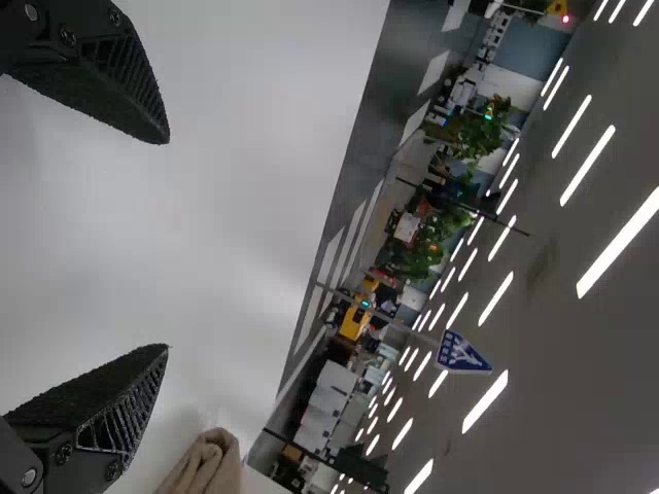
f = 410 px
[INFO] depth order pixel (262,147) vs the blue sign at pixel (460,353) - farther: blue sign at pixel (460,353)
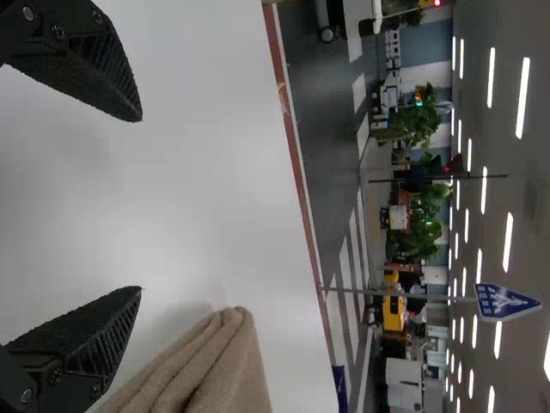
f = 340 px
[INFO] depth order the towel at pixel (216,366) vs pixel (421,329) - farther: pixel (421,329)
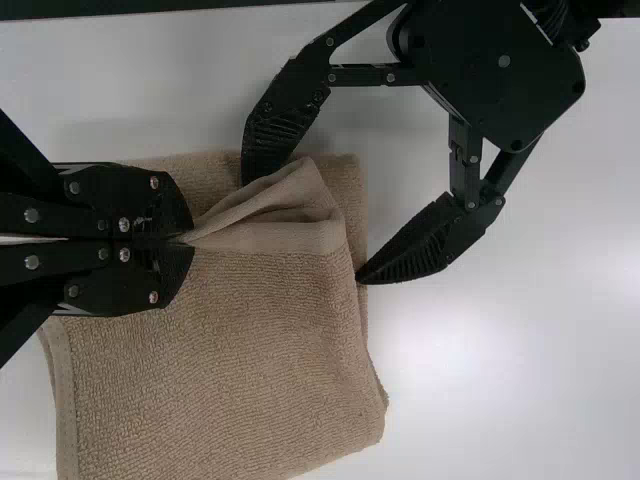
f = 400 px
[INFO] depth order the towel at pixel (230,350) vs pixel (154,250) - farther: towel at pixel (230,350)
